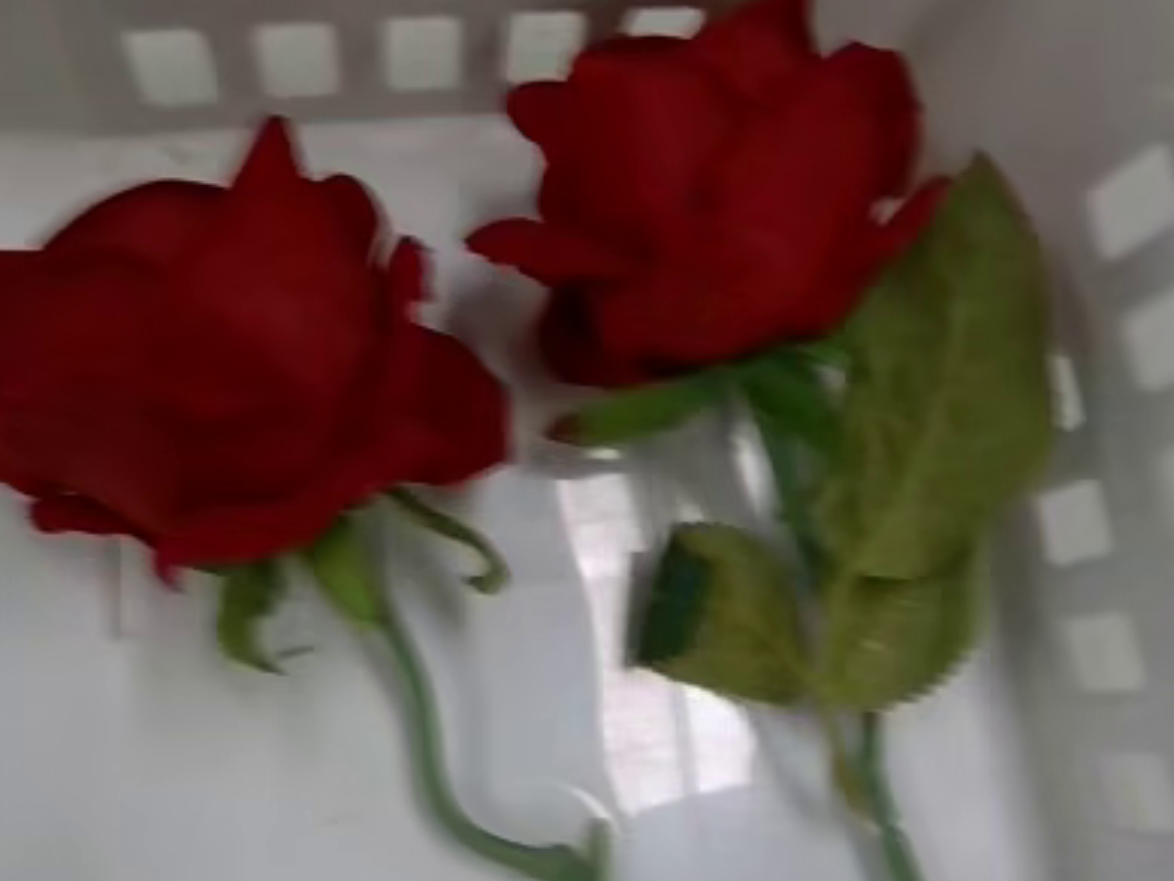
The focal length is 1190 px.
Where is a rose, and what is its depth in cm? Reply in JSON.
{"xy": [267, 360], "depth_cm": 18.3}
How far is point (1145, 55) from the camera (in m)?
0.202
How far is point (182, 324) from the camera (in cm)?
18.2
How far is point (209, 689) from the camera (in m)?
0.225
